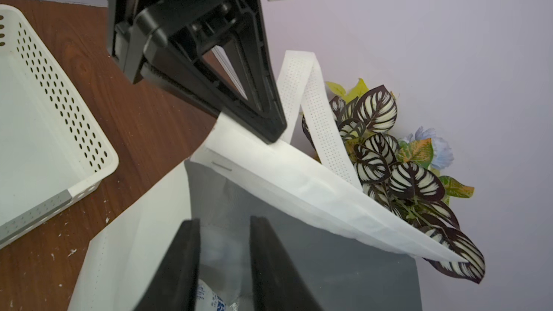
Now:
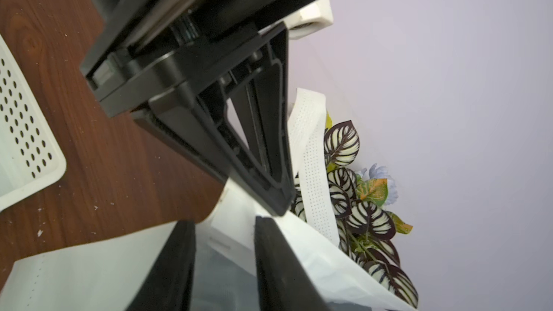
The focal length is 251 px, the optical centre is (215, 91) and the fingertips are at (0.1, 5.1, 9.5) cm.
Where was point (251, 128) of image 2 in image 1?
[243, 75]
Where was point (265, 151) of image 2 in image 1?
[256, 92]
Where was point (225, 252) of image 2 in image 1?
[228, 174]
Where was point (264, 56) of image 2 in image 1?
[233, 6]
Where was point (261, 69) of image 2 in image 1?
[236, 20]
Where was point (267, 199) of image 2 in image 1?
[256, 127]
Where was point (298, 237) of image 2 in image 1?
[293, 163]
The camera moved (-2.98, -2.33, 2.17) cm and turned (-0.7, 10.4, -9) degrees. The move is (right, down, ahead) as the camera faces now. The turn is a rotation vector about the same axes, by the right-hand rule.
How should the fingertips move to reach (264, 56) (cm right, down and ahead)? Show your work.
In image 1: (233, 6)
Lens distortion: small
Without the rotation = (233, 6) rotated by (0.7, -10.4, 9) degrees = (201, 3)
Shift in x = 201 − 264 = -63 px
Pixels from centre = 201 − 215 = -14 px
Depth = (focal length × move right − pixels from centre × move ahead) / shift = (251 × (-2.98) − (-14) × 2.17) / (-63) = (-747.98 − (-30.38)) / (-63) = -717.6 / (-63) = 11.4 cm
Right of the camera = (x − centre x) × depth / focal length = (264 − 215) × 11.4 / 251 = 2.2 cm
Down from the camera = (y − centre y) × depth / focal length = (56 − 91) × 11.4 / 251 = -1.6 cm
From the fingertips = (right, down, depth) − fingertips = (2.2, -1.6, 11.4) − (0.1, 5.1, 9.5) = (2.1, -6.7, 1.9) cm
Between the fingers? no
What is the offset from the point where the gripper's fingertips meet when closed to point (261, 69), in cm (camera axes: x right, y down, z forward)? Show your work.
In image 1: (236, 20)
Lens distortion: small
Without the rotation = (236, 20) rotated by (0.7, -10.4, 9) degrees = (202, 17)
Shift in x = 202 − 261 = -59 px
Pixels from centre = 202 − 215 = -13 px
Depth = (focal length × move right − pixels from centre × move ahead) / shift = (251 × (-2.98) − (-13) × 2.17) / (-59) = (-747.98 − (-28.21)) / (-59) = -719.77 / (-59) = 12.2 cm
Right of the camera = (x − centre x) × depth / focal length = (261 − 215) × 12.2 / 251 = 2.2 cm
Down from the camera = (y − centre y) × depth / focal length = (69 − 91) × 12.2 / 251 = -1.1 cm
From the fingertips = (right, down, depth) − fingertips = (2.2, -1.1, 12.2) − (0.1, 5.1, 9.5) = (2.1, -6.2, 2.7) cm
Between the fingers? no
